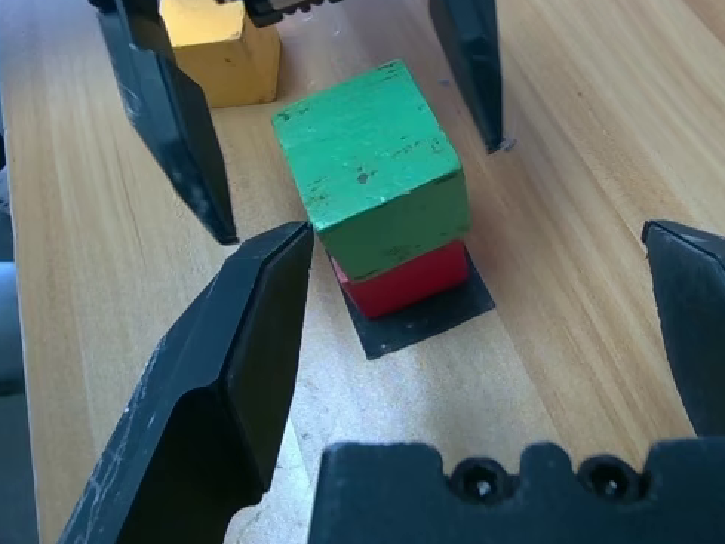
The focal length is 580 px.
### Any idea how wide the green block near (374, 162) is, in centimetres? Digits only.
4.2

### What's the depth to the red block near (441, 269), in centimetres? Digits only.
20.8

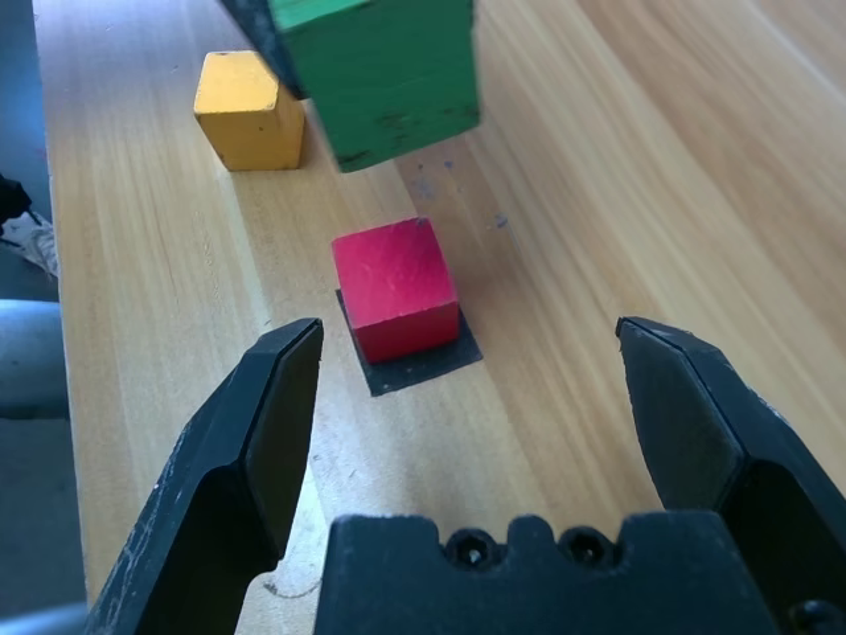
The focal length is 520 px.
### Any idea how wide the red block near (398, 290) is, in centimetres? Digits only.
4.1

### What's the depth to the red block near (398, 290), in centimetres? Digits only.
20.1

